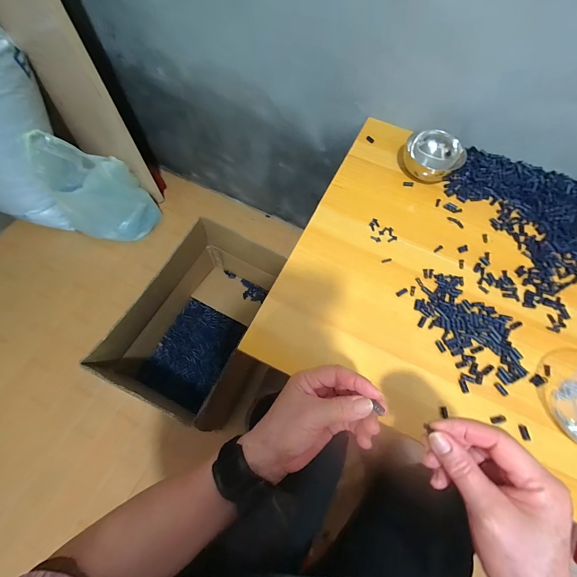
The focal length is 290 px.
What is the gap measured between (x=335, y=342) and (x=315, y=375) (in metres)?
0.139

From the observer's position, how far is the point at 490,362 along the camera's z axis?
0.429 meters

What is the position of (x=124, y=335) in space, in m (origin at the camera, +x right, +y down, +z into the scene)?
(-0.401, 0.114, 0.710)

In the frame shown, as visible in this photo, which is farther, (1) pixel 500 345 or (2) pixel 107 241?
(2) pixel 107 241

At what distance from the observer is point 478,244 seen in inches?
20.37

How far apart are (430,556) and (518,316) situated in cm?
35.6

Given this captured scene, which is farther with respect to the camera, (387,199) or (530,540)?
(387,199)

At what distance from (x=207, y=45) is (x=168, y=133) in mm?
427

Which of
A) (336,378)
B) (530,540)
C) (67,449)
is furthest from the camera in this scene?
(67,449)

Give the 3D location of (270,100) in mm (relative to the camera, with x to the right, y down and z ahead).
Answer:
(-46, -481, 741)

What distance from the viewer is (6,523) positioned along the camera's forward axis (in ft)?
2.404

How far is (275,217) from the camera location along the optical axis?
1129 mm

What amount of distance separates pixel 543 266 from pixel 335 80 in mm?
550

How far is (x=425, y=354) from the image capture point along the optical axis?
0.434 metres

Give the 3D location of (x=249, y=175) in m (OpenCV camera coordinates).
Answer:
(-0.140, -0.411, 1.050)

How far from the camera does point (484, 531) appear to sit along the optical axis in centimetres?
21.3

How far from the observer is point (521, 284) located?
0.485 metres

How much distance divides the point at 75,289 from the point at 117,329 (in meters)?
0.366

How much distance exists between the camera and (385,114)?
64.6 centimetres

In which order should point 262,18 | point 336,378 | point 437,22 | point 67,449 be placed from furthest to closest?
point 67,449 → point 262,18 → point 437,22 → point 336,378

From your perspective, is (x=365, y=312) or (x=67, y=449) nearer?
(x=365, y=312)

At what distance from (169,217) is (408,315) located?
38.05 inches

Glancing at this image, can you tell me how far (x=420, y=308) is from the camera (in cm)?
46.2
